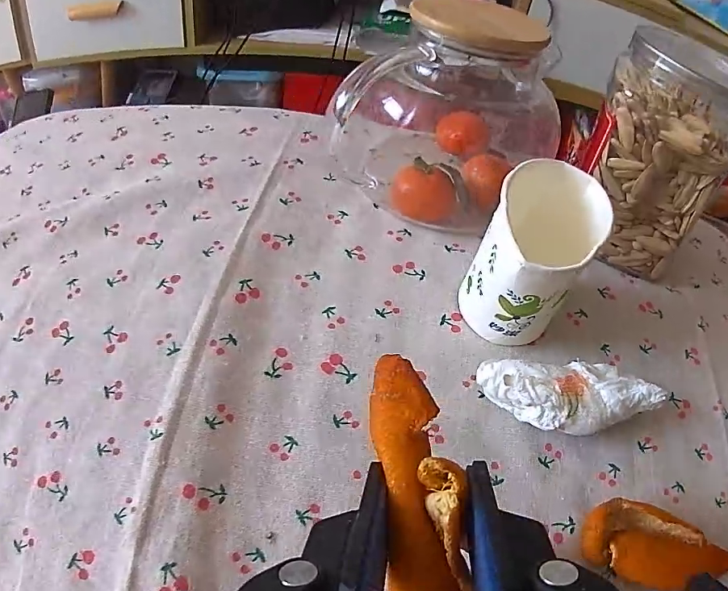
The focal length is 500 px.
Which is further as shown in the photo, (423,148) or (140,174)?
(140,174)

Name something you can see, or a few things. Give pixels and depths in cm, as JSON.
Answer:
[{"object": "long orange peel strip", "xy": [415, 518], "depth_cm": 9.9}, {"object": "tablecloth", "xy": [76, 349], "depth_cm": 23.6}]

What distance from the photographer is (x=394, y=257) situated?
11.60 inches

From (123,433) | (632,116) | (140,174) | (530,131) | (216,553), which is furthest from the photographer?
(140,174)

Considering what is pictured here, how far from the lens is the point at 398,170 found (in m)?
0.293

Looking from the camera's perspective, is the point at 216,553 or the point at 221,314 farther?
the point at 221,314

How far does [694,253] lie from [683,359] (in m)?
0.116

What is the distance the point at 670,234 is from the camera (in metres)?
0.281

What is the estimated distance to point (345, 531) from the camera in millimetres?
88

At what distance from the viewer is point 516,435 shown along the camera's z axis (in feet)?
0.743

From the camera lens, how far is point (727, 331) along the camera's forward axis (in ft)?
0.920

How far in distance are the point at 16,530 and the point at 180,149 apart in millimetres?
275

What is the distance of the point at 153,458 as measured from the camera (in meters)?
0.202

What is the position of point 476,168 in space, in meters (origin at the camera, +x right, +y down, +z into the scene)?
(0.064, -0.076, 0.282)

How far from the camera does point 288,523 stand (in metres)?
0.193

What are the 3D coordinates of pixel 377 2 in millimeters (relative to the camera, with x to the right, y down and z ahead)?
(7, -525, 776)

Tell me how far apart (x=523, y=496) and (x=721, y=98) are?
244 mm

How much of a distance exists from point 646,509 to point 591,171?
0.653ft
